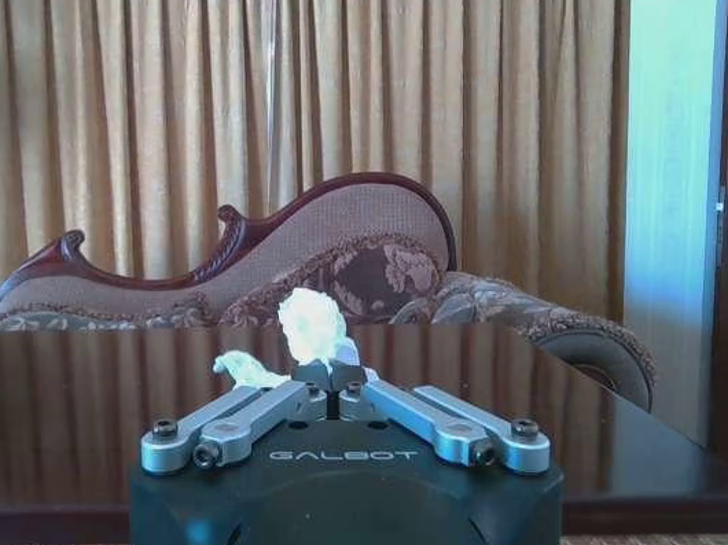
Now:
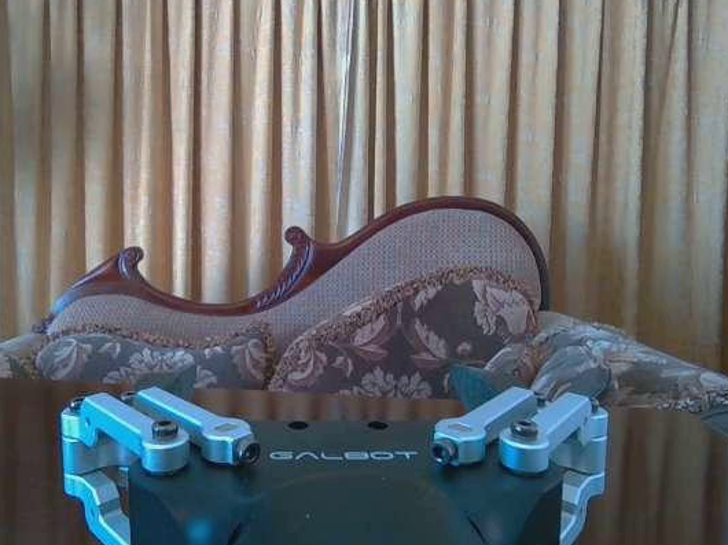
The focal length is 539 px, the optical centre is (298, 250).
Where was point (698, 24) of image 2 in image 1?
[582, 12]
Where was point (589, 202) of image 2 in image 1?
[496, 174]
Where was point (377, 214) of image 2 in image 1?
[304, 191]
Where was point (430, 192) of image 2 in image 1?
[354, 170]
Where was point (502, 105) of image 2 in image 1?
[415, 87]
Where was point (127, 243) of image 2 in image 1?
[67, 227]
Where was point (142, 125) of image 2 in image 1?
[76, 113]
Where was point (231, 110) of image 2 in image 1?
[163, 97]
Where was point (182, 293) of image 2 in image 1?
[124, 271]
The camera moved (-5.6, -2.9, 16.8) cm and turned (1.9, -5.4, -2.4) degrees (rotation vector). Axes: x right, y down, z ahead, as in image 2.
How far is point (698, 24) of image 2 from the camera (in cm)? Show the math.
Same point in image 1: (582, 12)
Lens distortion: small
Corrected for the turn = (582, 12) rotated by (-1.9, 5.4, 2.4) degrees = (656, 34)
Disparity in x = 656 - 698 = -42 px
Pixels from centre = 656 - 298 = 358 px
Depth = (focal length × move right - pixels from centre × move ahead) / disparity = (539 × (-5.6) - 358 × 16.8) / (-42) = (-3018.4 - 6014.4) / (-42) = -9032.8 / (-42) = 215.1 cm
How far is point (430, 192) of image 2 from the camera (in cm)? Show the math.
Same point in image 1: (354, 170)
Lens distortion: small
Corrected for the turn = (354, 170) rotated by (-1.9, 5.4, 2.4) degrees = (409, 191)
Disparity in x = 409 - 430 = -21 px
Pixels from centre = 409 - 298 = 111 px
Depth = (focal length × move right - pixels from centre × move ahead) / disparity = (539 × (-5.6) - 111 × 16.8) / (-21) = (-3018.4 - 1864.8) / (-21) = -4883.2 / (-21) = 232.5 cm
